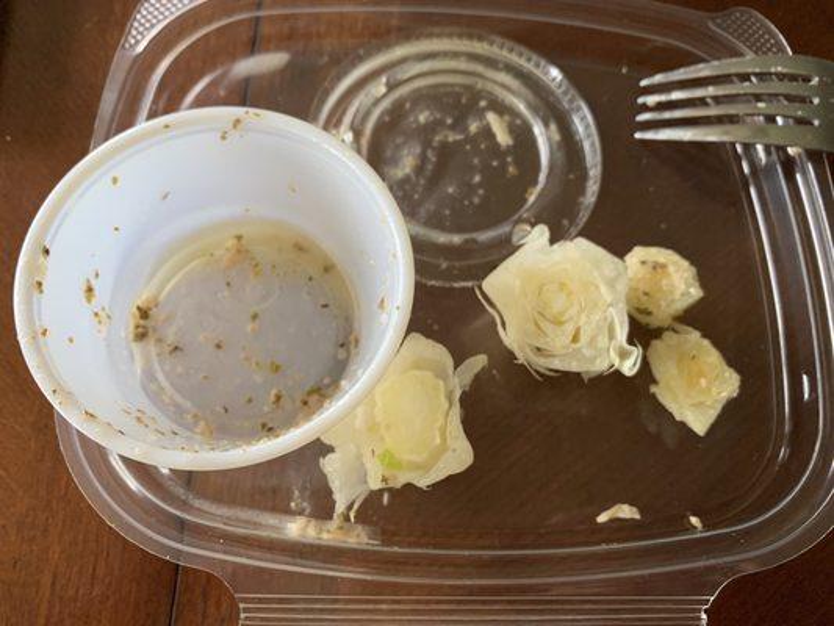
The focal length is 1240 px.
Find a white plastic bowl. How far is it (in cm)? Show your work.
Location: (165, 213)
Opposite edges: (21, 341), (384, 185)
Span in the image = √((384 - 21)² + (341 - 185)²) = 395 px
True span ≈ 8.0 cm
Distance from the camera = focal length · true span / span in the image = 1240 · 8.0 / 395 = 25.1 cm
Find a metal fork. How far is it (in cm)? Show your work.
Location: (745, 100)
Opposite edges: (639, 104), (833, 100)
Span in the image = √((833 - 639)² + (104 - 100)²) = 194 px
True span ≈ 4.6 cm
Distance from the camera = focal length · true span / span in the image = 1240 · 4.6 / 194 = 29.4 cm
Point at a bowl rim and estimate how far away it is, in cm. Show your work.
Location: (260, 445)
Opposite edges: (19, 332), (410, 244)
Span in the image = √((410 - 19)² + (332 - 244)²) = 401 px
True span ≈ 7.7 cm
Distance from the camera = focal length · true span / span in the image = 1240 · 7.7 / 401 = 23.8 cm
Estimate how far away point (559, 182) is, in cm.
29.7
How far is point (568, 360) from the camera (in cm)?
27.6
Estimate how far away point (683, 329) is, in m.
0.284
